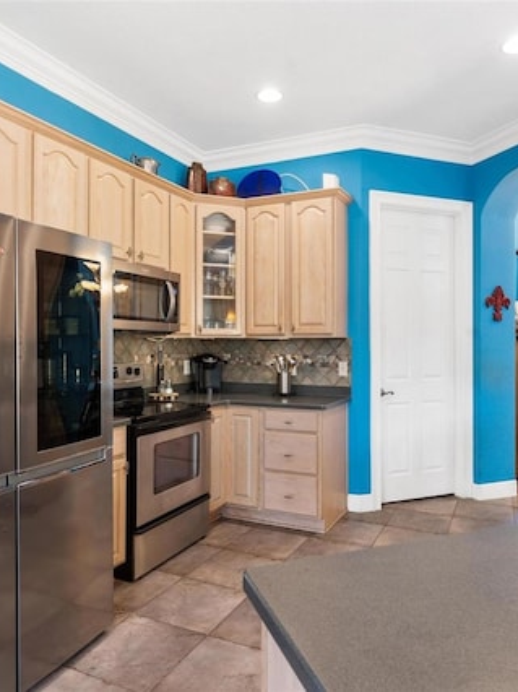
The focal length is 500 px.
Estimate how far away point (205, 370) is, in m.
4.102
